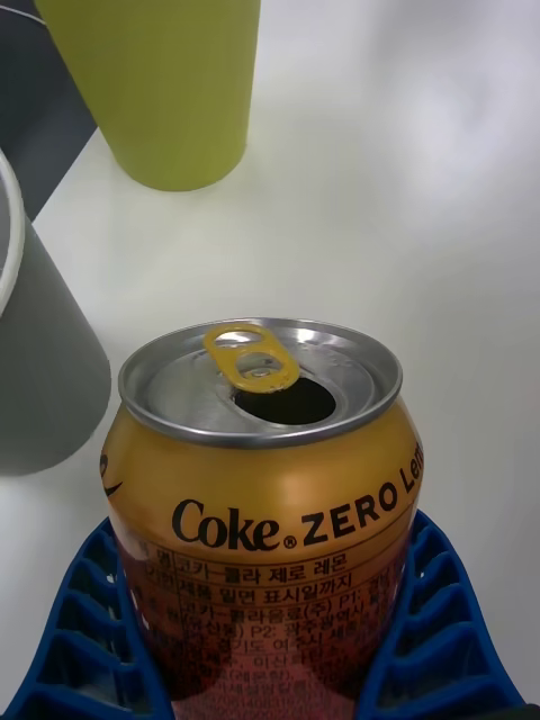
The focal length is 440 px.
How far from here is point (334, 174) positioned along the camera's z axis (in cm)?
51.5

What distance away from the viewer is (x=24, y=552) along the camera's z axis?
14.58 inches

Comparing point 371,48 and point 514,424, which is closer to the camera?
point 514,424

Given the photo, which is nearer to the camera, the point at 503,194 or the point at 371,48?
the point at 503,194

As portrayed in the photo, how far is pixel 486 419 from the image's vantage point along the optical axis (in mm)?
428

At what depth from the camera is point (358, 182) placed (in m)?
0.513

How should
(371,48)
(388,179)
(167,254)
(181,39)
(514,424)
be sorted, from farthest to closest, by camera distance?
(371,48) → (388,179) → (167,254) → (514,424) → (181,39)

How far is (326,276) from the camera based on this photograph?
0.471 m

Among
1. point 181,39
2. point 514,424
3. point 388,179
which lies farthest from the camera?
point 388,179

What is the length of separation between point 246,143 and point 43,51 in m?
1.617

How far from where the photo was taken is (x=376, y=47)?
58.7cm

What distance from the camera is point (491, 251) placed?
0.491m

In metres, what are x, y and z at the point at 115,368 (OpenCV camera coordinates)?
(-0.148, 0.006, 0.427)

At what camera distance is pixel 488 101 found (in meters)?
0.565

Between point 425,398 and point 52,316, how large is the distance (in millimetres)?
335

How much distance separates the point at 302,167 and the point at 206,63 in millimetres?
186

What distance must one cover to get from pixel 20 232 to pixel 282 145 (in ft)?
1.313

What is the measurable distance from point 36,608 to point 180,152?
1.418 feet

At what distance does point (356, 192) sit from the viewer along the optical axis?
50.8cm

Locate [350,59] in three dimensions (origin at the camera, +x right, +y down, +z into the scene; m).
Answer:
(0.108, -0.401, 0.578)

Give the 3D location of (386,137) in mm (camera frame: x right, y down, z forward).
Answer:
(144, -275, 537)

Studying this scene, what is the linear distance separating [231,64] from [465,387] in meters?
0.366

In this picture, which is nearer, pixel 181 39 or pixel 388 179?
pixel 181 39
